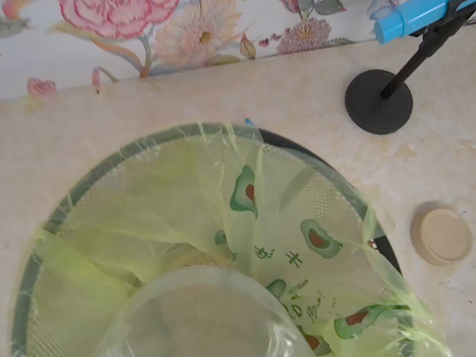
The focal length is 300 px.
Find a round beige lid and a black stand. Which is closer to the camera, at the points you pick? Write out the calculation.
Round beige lid: at (441, 236), depth ≈ 44.6 cm
Black stand: at (379, 100), depth ≈ 49.7 cm
Comparison: 44.6 < 49.7
Answer: round beige lid
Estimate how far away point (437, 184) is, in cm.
48.4
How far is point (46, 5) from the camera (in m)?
0.365
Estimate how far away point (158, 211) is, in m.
0.250
